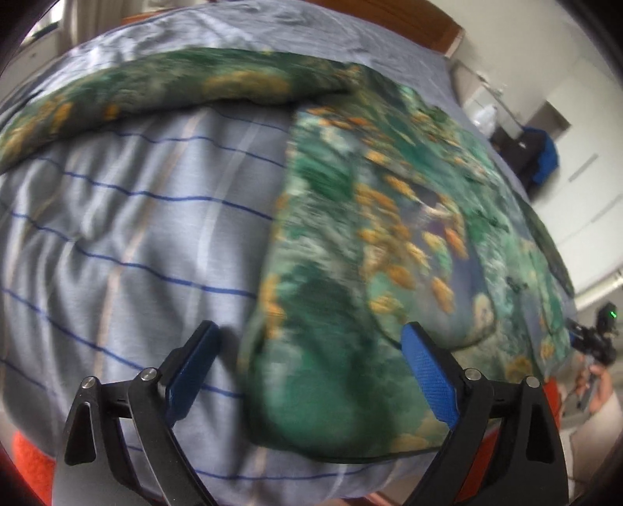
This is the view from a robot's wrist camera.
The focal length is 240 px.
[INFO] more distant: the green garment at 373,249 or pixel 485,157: pixel 485,157
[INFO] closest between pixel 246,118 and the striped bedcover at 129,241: the striped bedcover at 129,241
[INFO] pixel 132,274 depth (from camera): 132 millimeters
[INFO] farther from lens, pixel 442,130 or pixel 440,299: pixel 442,130
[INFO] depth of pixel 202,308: 139 millimeters
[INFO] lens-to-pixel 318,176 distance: 181 millimeters
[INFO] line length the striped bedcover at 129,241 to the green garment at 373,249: 177 millimeters
